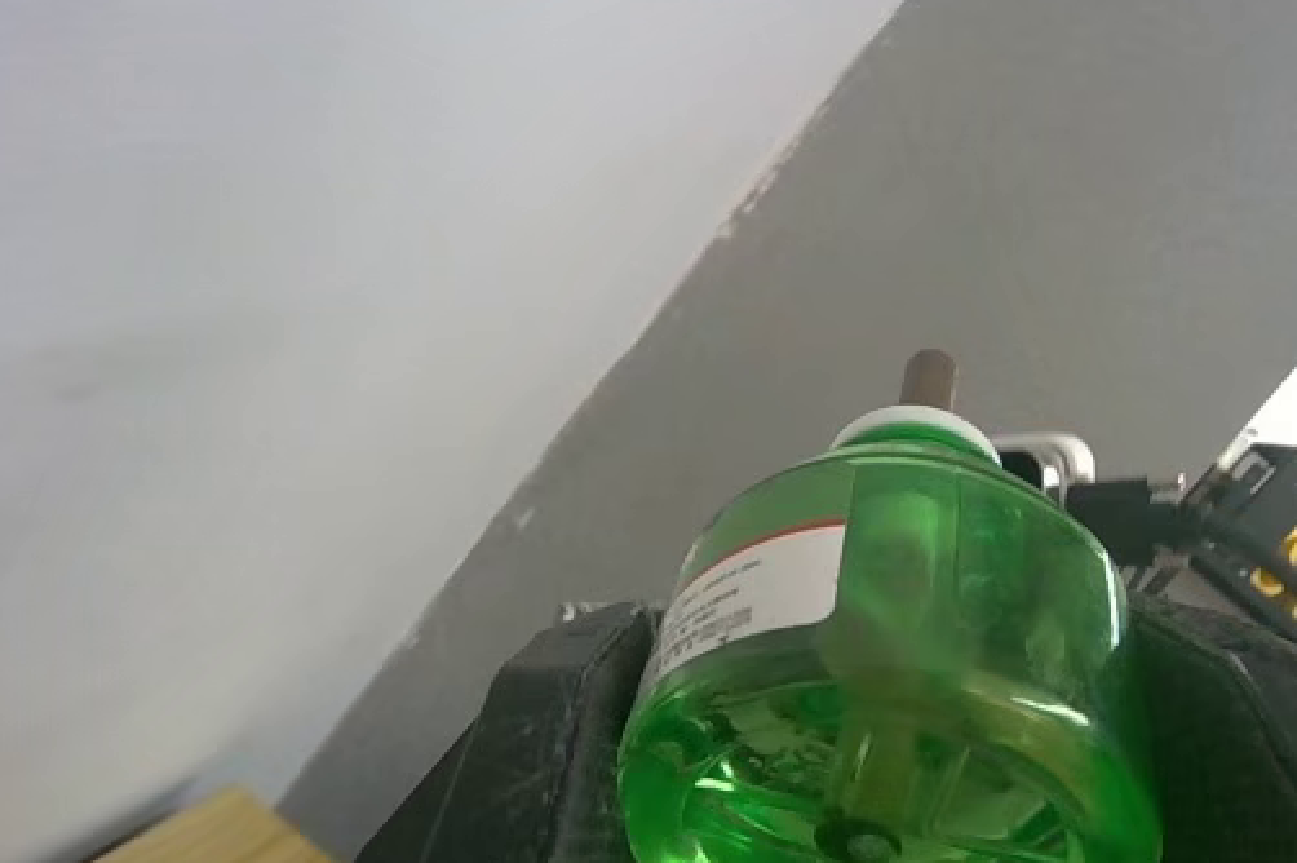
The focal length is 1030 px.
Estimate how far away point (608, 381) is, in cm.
66.7
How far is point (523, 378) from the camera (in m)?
0.560
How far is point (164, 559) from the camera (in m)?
0.343
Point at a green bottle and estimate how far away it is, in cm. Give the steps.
Pixel: (884, 771)
Edge pixels: (623, 741), (1129, 666)
Apparent size = √((1129 − 623)² + (741 − 666)²) = 512 px
Actual size ≈ 4.1 cm
Distance = focal length × actual size ÷ apparent size = 1030 × 4.1 ÷ 512 = 8.2 cm
